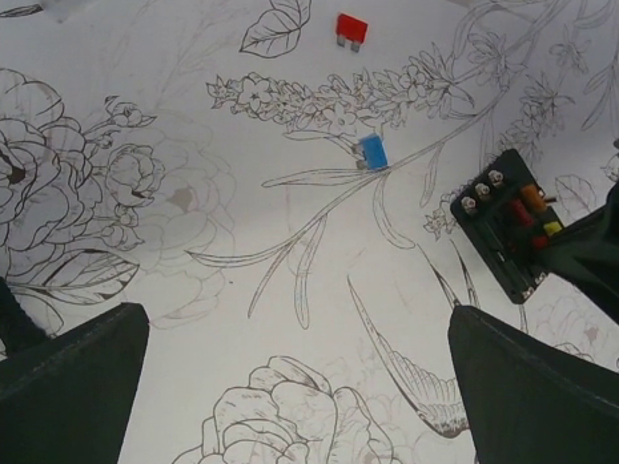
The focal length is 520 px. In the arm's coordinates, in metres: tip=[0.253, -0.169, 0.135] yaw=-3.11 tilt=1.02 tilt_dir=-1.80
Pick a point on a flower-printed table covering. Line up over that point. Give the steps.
Flower-printed table covering: pixel (147, 150)
Going straight down, the gripper lands at: (194, 308)
Gap right in the image ≈ -0.025 m
Gap up in the image ≈ 0.081 m
Image right, in the arm's axes = (cos(yaw), sin(yaw)) = (cos(-3.11), sin(-3.11)) = (-1.000, -0.032)
Image up, in the arm's axes = (-sin(yaw), cos(yaw)) = (0.032, -1.000)
Move = gap right * image right + gap up * image up = -0.025 * (-1.000, -0.032) + 0.081 * (0.032, -1.000) = (0.028, -0.080) m
Goal = tip + move = (0.253, -0.169) + (0.028, -0.080) = (0.281, -0.249) m
Length of the move = sqrt(0.028^2 + (-0.080)^2) = 0.085 m
Lined up already (within 0.02 m)? 0.085 >= 0.02, so no
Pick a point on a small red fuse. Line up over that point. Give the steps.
Small red fuse: pixel (350, 31)
Going straight down, the gripper lands at: (194, 308)
Gap right in the image ≈ 0.090 m
Gap up in the image ≈ 0.167 m
Image right, in the arm's axes = (cos(yaw), sin(yaw)) = (cos(-3.11), sin(-3.11)) = (-1.000, -0.032)
Image up, in the arm's axes = (-sin(yaw), cos(yaw)) = (0.032, -1.000)
Move = gap right * image right + gap up * image up = 0.090 * (-1.000, -0.032) + 0.167 * (0.032, -1.000) = (-0.085, -0.170) m
Goal = tip + move = (0.253, -0.169) + (-0.085, -0.170) = (0.168, -0.339) m
Length of the move = sqrt((-0.085)^2 + (-0.170)^2) = 0.190 m
Lined up already (within 0.02 m)? 0.190 >= 0.02, so no
